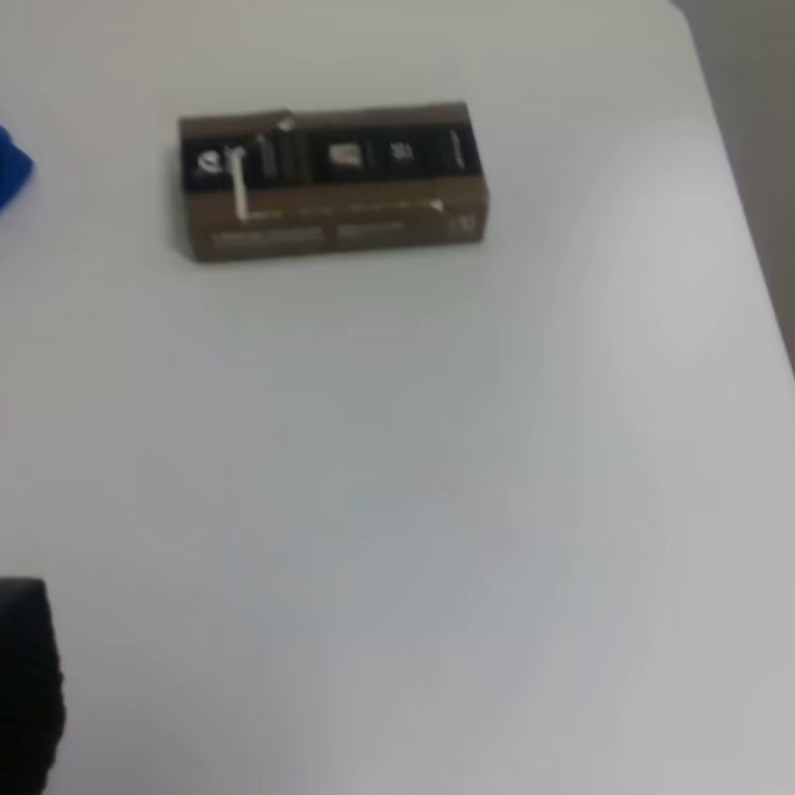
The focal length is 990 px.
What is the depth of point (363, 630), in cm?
41.3
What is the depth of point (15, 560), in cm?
41.8
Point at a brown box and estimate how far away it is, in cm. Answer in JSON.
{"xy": [282, 183], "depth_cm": 48.0}
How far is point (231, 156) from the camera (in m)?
0.485
